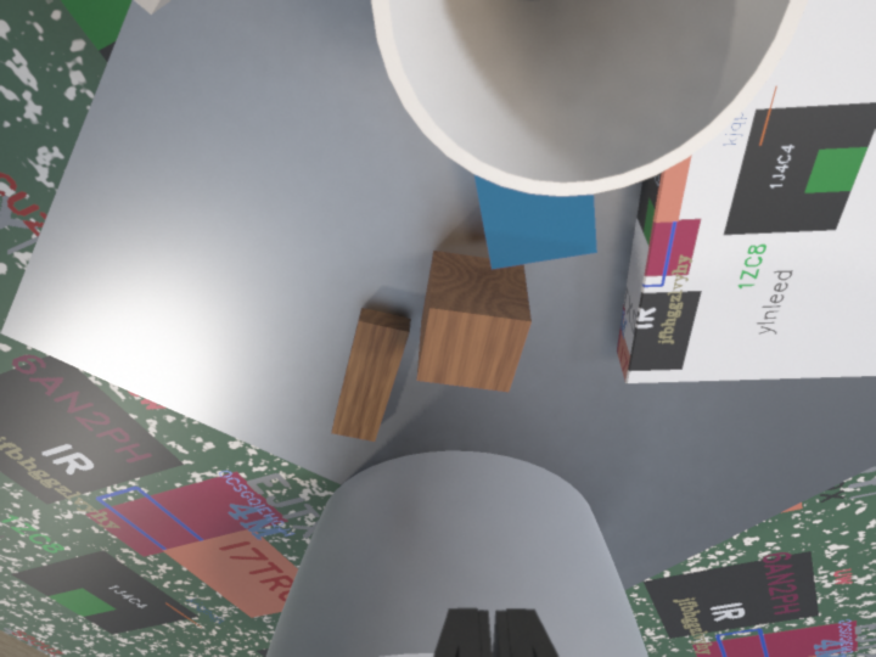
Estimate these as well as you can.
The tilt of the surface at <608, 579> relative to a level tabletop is 81°.
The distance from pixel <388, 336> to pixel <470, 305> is 5.8 centimeters.
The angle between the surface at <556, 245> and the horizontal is 0°.
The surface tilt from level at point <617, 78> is 84°.
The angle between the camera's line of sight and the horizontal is 50°.
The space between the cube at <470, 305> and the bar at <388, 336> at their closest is 0.5 centimeters.
